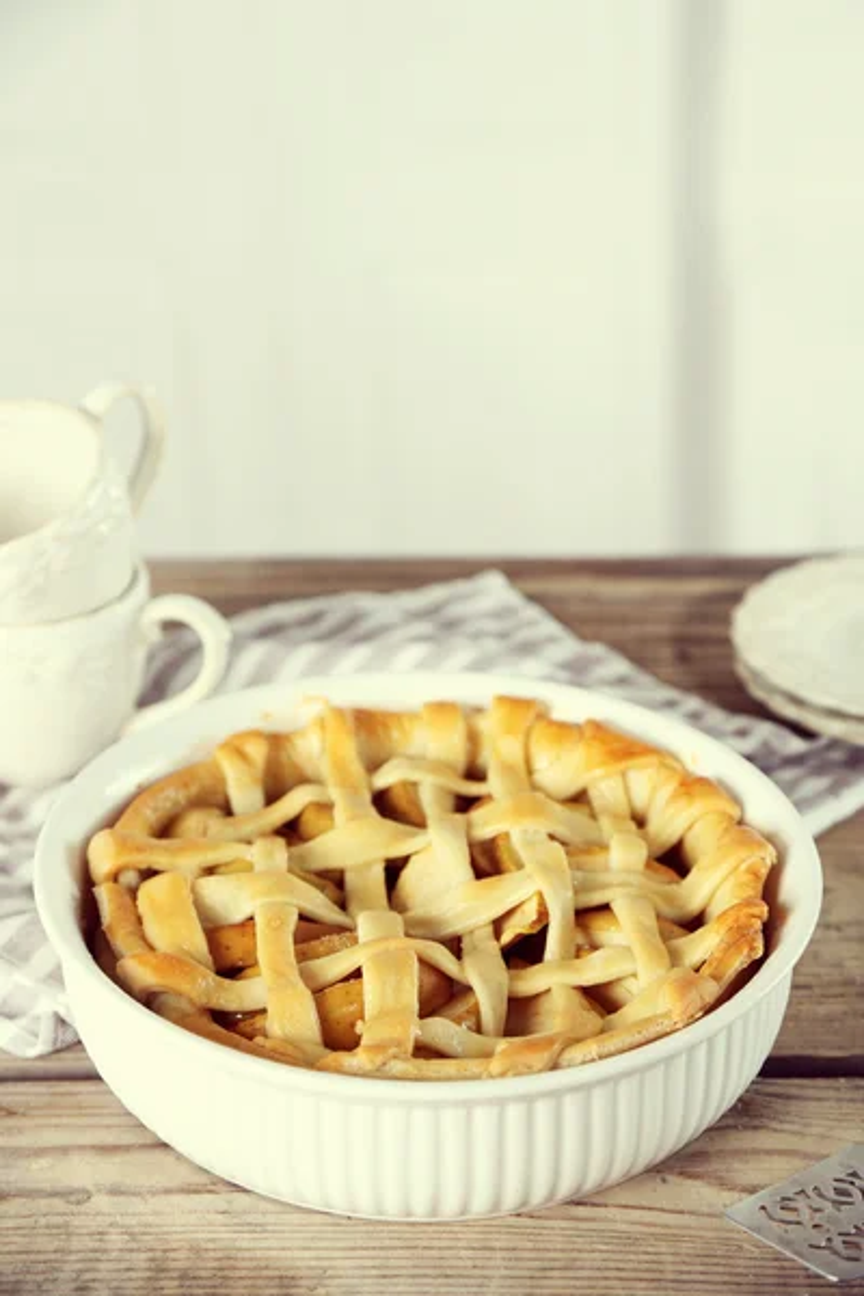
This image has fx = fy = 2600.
**How much more remote from the camera is the lattice pastry crust @ (433, 893) than the white ceramic baking dish @ (420, 1115)?
[a] 6.5cm
[b] 12.5cm
[c] 3.4cm**
b

**Looking at this photo, what's the depth of the mug handle @ (210, 651)?
[a] 33.3cm
[b] 60.1cm
[c] 108.5cm
[d] 18.4cm**
c

**How far away does the point at (415, 1111) sit from the point where this was shot?
[a] 763.4cm
[b] 169.1cm
[c] 359.3cm
[d] 79.6cm**
d

**How far from the camera would you say the dish rim is?
[a] 174.9cm
[b] 103.2cm**
b

**How far is the point at (238, 936) from where the picture was taken?
[a] 89.1cm
[b] 55.9cm**
a

**Checking: how far is the point at (214, 746) from my camera right now?
[a] 186.0cm
[b] 100.8cm**
b

**How far are the mug handle @ (210, 651) and the dish rim @ (398, 692) from each other?
[a] 2.2cm
[b] 4.6cm
[c] 9.7cm
[d] 20.5cm**
c

**Find the depth of the point at (31, 610).
[a] 100.9cm
[b] 172.6cm**
a

